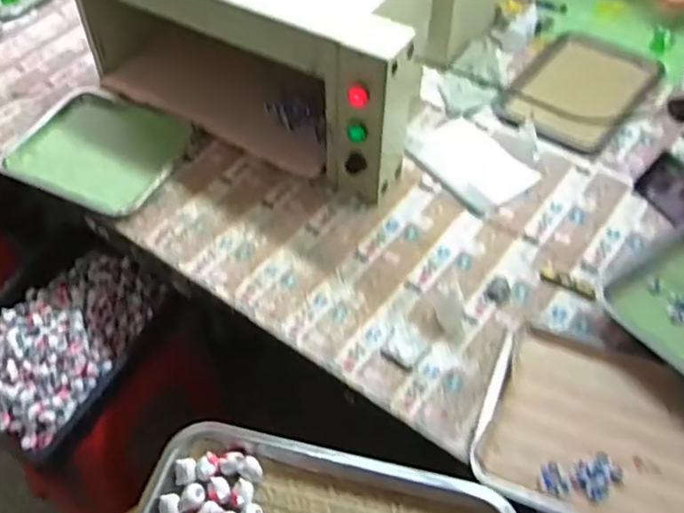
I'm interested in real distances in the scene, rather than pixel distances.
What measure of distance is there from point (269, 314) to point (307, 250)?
129 millimetres

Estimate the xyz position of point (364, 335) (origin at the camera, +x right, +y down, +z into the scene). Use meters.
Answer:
(0.029, 0.108, 0.921)

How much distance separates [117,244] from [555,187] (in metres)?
0.70

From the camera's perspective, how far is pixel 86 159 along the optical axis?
3.730ft

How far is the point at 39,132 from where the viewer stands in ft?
3.75

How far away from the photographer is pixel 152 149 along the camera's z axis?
115.3cm

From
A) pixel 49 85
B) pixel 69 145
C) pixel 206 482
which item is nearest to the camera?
pixel 206 482

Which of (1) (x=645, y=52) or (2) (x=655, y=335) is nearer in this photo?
(2) (x=655, y=335)

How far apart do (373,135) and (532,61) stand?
45.7 centimetres

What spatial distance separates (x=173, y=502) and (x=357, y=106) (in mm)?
570

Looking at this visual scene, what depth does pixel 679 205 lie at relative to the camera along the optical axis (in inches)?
38.34

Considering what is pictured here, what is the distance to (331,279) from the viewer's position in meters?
0.98

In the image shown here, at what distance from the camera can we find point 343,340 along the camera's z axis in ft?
3.02

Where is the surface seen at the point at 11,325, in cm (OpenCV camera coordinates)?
(-57.7, 12.0, 112.1)

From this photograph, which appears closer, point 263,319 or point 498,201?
point 263,319

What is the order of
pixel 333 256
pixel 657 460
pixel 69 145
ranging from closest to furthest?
pixel 657 460 → pixel 333 256 → pixel 69 145

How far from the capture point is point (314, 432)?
1.04m

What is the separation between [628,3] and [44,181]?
1.06 metres

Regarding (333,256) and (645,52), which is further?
(645,52)

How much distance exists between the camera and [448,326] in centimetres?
91.5

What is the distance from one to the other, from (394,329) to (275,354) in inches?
8.87

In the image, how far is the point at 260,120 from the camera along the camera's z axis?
1.22m

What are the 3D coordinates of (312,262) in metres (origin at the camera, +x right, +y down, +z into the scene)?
(-0.047, 0.010, 1.004)
